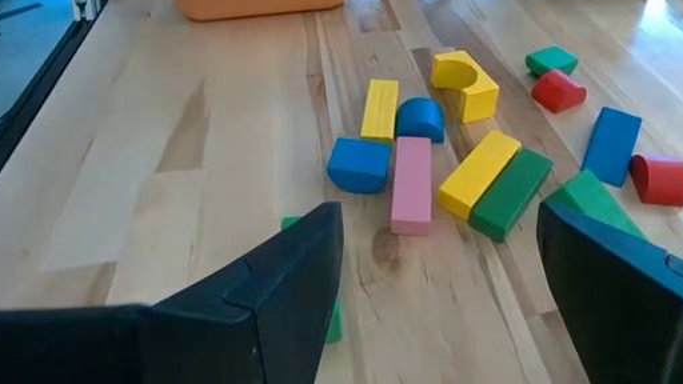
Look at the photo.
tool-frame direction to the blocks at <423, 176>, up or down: down
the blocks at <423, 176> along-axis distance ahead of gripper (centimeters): 16.6
